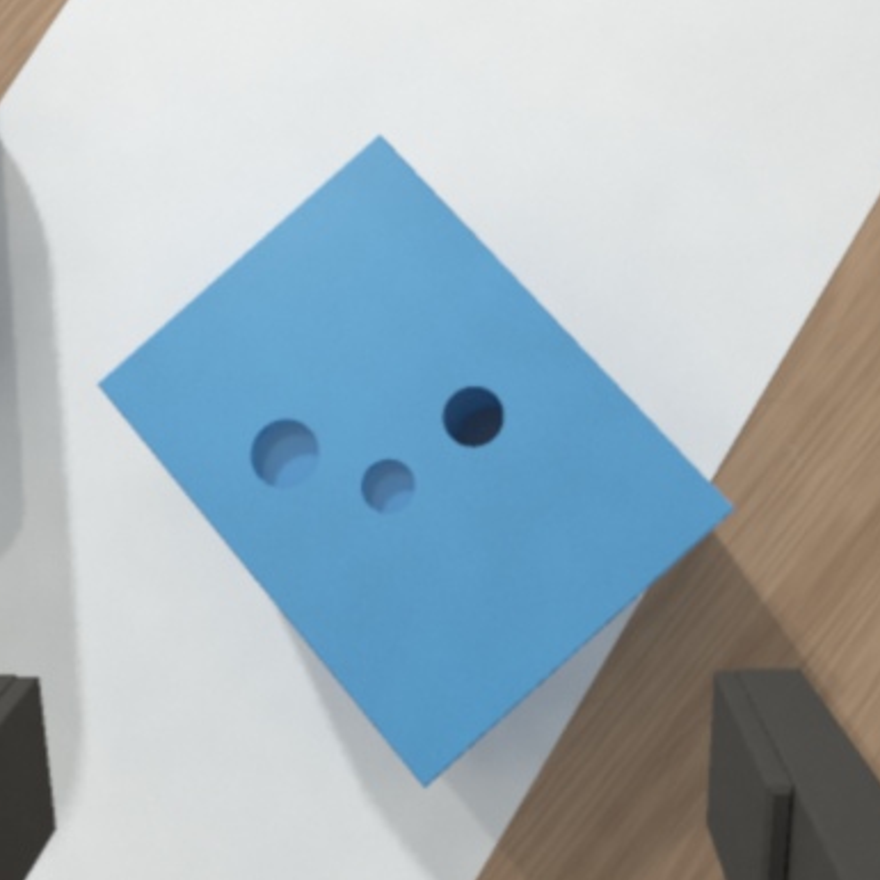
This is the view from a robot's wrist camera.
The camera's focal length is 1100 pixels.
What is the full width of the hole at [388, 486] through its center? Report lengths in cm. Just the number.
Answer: 1.0
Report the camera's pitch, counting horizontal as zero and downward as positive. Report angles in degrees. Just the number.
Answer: 77
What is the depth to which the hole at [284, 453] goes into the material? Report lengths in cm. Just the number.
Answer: 0.4
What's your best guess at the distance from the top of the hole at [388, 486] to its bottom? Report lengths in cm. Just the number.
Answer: 0.3
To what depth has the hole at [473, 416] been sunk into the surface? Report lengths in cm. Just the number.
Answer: 2.3
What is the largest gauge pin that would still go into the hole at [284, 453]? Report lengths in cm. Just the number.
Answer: 1.3
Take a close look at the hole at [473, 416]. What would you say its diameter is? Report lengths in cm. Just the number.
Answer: 1.2
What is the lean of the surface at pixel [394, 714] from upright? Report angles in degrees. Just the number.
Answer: 90
